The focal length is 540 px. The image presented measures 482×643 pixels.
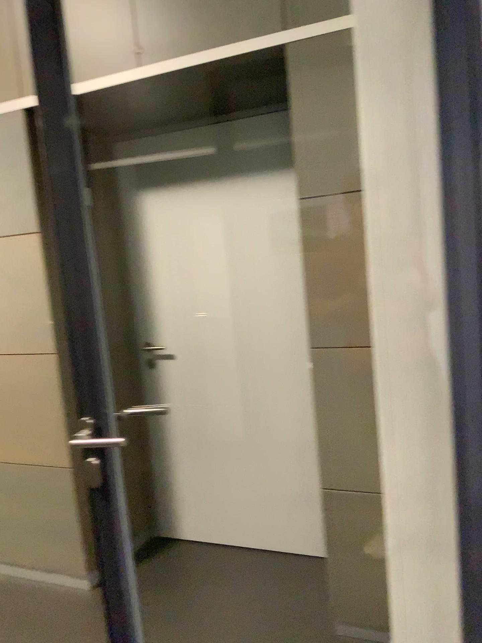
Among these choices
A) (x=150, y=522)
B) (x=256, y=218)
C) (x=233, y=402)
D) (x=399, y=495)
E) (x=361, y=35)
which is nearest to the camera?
(x=361, y=35)

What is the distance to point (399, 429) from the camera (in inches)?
46.5

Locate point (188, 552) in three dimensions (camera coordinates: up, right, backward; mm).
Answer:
(-1132, -261, -2602)

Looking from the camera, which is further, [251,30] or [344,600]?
[344,600]

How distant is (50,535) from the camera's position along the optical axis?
2418 millimetres

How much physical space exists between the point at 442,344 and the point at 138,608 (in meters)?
1.72

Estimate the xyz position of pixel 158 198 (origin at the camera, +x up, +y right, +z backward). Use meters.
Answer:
(0.57, -0.39, -2.51)

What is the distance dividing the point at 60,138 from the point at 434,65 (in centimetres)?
79

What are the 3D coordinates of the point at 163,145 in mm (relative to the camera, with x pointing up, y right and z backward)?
(799, -362, -2459)

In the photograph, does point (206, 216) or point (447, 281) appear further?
point (206, 216)

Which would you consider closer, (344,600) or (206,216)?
(344,600)

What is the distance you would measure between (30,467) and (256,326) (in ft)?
3.93

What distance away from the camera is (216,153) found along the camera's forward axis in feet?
7.78

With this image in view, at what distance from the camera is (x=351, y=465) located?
1.84m

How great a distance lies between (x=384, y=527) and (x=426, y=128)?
128 cm

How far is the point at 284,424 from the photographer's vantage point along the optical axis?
8.03 ft

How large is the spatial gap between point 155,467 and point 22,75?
6.19 ft

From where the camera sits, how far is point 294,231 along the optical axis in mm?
2312

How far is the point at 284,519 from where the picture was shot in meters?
2.52

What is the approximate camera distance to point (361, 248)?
1715 millimetres

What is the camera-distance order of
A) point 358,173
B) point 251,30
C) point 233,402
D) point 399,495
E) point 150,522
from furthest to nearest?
point 150,522
point 233,402
point 251,30
point 358,173
point 399,495

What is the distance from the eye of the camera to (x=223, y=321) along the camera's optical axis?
2479 mm

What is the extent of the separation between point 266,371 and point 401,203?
143 centimetres
